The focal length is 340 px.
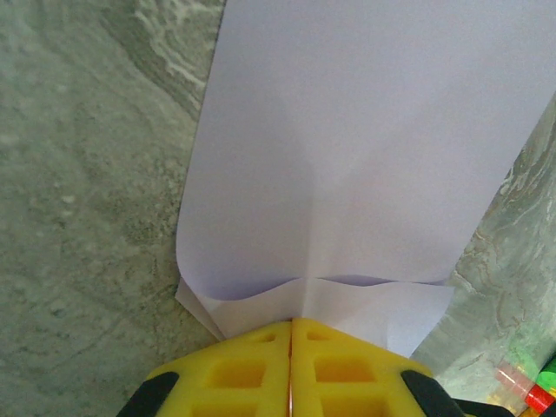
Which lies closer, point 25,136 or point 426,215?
point 25,136

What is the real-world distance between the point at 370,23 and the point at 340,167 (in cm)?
2.9

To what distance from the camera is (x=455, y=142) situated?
0.096 meters

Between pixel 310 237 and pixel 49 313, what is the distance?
0.053 meters

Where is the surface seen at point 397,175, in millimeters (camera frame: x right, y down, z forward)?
(30, -9, 89)

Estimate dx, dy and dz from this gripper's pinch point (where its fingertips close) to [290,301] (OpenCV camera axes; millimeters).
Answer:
(1, -12, -6)

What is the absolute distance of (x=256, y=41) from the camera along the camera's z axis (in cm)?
5.6

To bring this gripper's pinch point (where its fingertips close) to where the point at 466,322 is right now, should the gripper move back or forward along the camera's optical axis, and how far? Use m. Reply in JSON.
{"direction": "forward", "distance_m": 0.069}

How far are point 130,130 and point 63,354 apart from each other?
43 millimetres

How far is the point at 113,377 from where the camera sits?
0.226 ft

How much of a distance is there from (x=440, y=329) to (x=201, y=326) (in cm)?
11.7

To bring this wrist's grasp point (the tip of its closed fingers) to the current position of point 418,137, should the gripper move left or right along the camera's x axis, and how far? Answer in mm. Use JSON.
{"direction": "right", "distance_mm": 34}

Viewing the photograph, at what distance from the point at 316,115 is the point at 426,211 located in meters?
0.054

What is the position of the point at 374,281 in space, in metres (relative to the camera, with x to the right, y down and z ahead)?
(0.028, 0.022, 0.103)

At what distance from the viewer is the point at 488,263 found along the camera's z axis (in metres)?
0.146

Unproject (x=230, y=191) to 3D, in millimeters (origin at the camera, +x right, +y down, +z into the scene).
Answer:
(-10, -3, 65)

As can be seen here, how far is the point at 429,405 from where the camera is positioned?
0.053 meters

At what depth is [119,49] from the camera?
46 millimetres

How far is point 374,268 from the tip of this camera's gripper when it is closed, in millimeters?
32

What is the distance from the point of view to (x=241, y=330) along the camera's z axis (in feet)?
0.268

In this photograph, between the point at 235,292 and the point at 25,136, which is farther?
the point at 235,292

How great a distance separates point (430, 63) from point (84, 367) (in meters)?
0.097

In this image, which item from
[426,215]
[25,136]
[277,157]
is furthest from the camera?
[426,215]

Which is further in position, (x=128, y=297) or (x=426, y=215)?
(x=426, y=215)

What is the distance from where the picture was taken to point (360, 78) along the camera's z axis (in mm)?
70

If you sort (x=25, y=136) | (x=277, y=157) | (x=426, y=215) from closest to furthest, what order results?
(x=25, y=136)
(x=277, y=157)
(x=426, y=215)

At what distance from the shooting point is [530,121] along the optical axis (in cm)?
11.3
